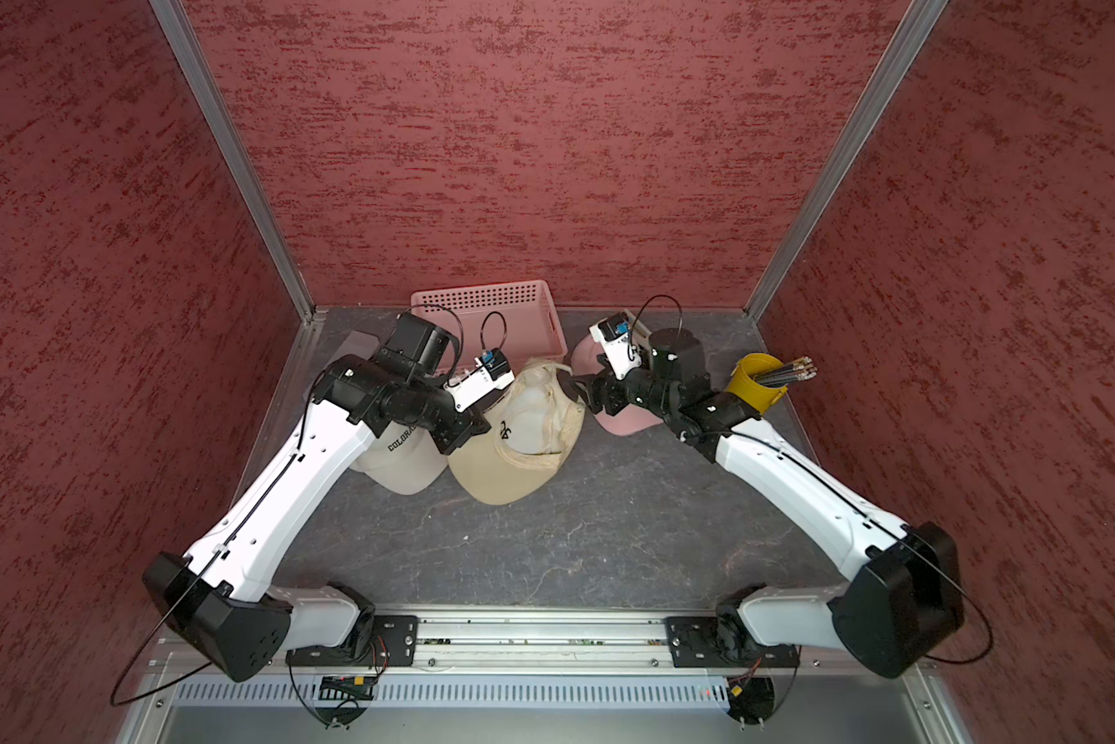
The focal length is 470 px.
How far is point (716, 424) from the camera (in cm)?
56.6
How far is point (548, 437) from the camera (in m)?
0.833
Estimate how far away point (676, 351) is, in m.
0.597
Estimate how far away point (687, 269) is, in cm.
117.9
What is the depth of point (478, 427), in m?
0.616
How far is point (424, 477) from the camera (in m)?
0.924
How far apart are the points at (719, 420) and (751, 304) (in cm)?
80.4
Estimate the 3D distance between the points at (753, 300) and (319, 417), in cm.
114.8
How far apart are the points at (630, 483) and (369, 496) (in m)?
0.519
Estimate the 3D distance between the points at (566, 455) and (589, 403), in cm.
12.8
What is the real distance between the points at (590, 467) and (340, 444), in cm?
61.9
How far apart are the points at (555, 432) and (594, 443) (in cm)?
18.8
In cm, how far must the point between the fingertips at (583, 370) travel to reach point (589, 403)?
8.8
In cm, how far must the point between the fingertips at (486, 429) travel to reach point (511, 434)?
9.9
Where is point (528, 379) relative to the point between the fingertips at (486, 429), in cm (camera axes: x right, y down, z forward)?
6.5, -7.4, 2.9
